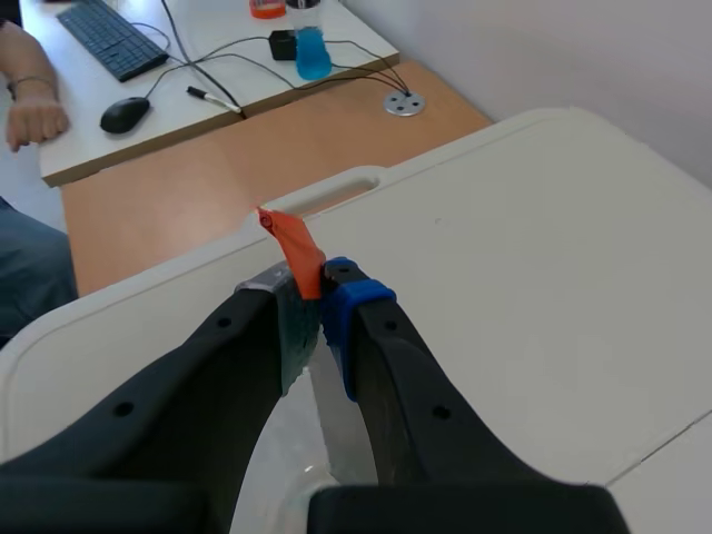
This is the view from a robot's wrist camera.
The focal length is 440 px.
How far away does point [554, 439] sit from the point where this was shot? Reply in plain English. Approximately 244 mm.
Which is at a greater distance from the camera, point [287, 295] or point [531, 416]? Reply in plain English. Looks like point [531, 416].
Is point [521, 367] out past 200 mm from the camera? Yes
Is the separation between point [183, 467] and the camera under 170 mm? Yes
Find the distance between point [183, 467] and point [521, 367]. Reply in plain English. Best guess: 241 mm.
